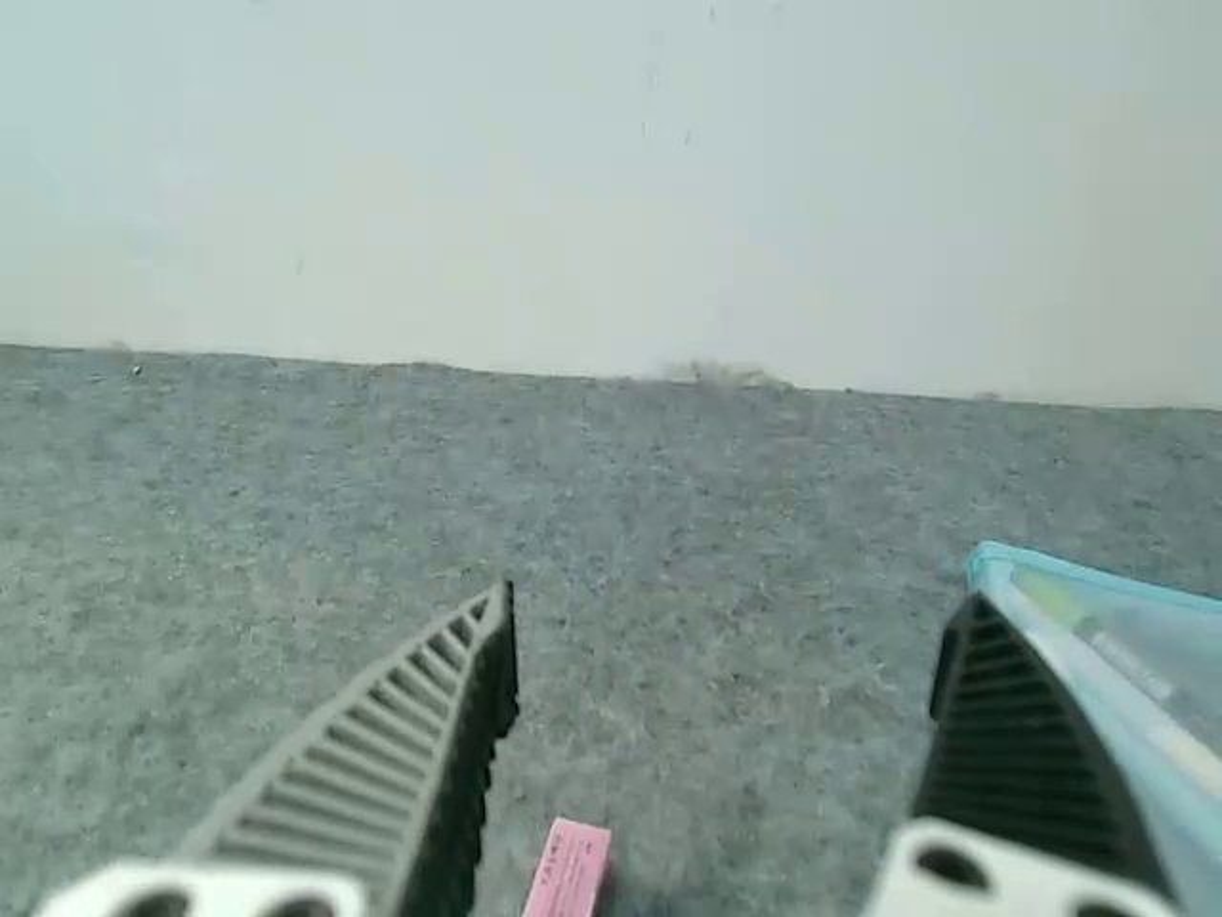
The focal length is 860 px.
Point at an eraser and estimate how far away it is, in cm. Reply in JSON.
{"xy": [569, 870], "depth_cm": 20.1}
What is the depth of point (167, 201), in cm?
46.1
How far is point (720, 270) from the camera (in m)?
0.448
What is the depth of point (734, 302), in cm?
45.5
